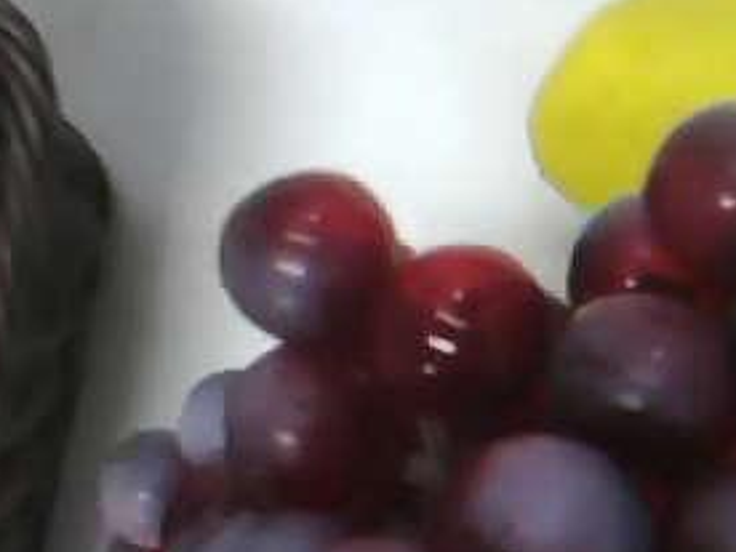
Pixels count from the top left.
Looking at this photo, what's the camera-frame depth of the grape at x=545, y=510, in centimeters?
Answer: 10.0cm
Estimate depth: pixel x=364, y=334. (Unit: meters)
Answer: 0.131m
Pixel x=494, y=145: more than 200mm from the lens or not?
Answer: Yes
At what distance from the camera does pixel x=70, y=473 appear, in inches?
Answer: 15.0in
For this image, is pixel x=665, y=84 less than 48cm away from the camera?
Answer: Yes
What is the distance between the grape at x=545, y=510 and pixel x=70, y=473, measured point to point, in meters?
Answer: 0.299m
